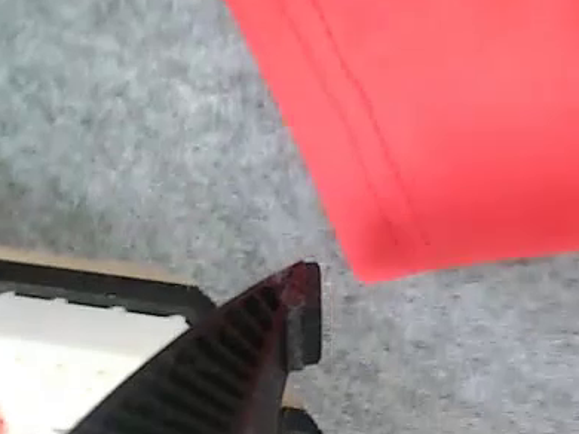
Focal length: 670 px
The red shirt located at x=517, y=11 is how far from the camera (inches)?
Close to 4.1 inches.
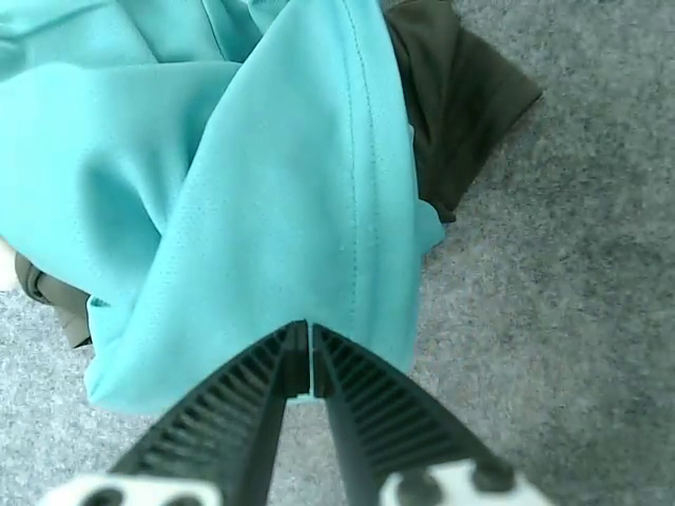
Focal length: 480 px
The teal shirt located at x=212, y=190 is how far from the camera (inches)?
Close to 5.0 inches.
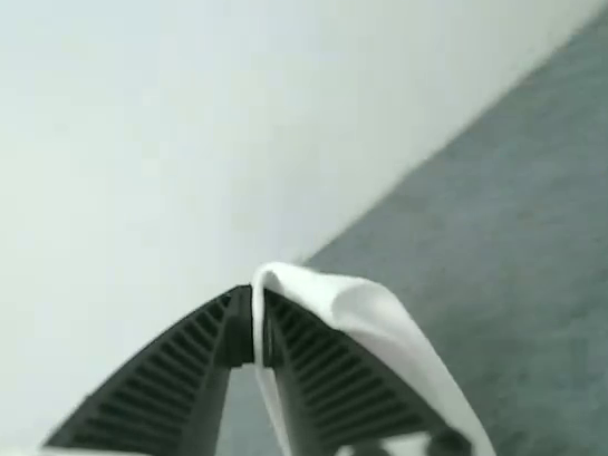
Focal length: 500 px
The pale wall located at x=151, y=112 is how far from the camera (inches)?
Close to 18.1 inches.
